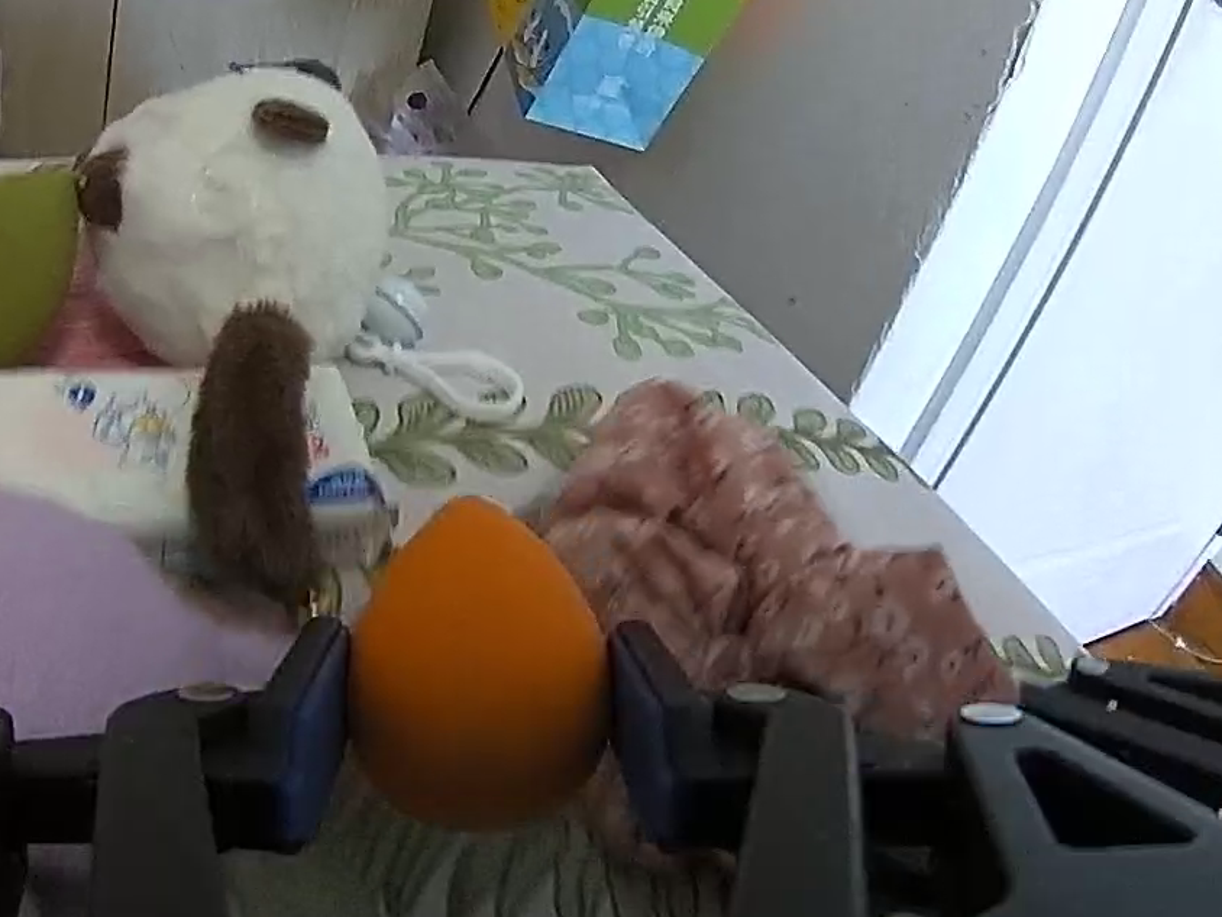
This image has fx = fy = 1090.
- Quick check: width of the orange egg-shaped sponge?
(A) 21 millimetres (B) 49 millimetres (C) 32 millimetres
- C
